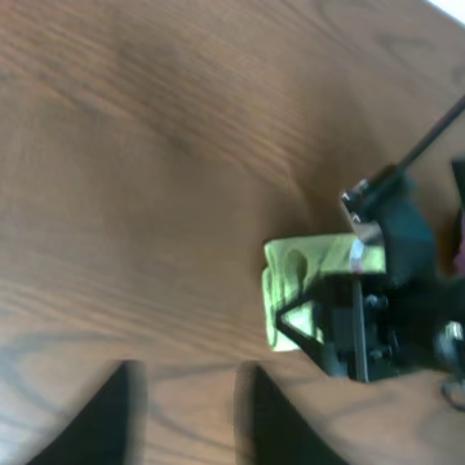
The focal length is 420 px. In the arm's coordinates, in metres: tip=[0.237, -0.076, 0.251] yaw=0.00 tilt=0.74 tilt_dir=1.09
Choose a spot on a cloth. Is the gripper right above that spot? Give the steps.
Cloth: pixel (302, 257)
Spot straight below the gripper: (54, 329)
Error right in the image: about 0.237 m
Error up in the image: about 0.071 m
Image right, in the arm's axes = (cos(yaw), sin(yaw)) = (cos(0.00), sin(0.00)) = (1.000, 0.000)
Image up, in the arm's axes = (-sin(yaw), cos(yaw)) = (0.000, 1.000)
Move = error right * image right + error up * image up = 0.237 * (1.000, 0.000) + 0.071 * (0.000, 1.000) = (0.237, 0.071) m
Goal = tip + move = (0.237, -0.076) + (0.237, 0.071) = (0.474, -0.005) m
Length of the move = sqrt(0.237^2 + 0.071^2) = 0.247 m
Lined up (within 0.02 m)? 0.247 >= 0.02, so no
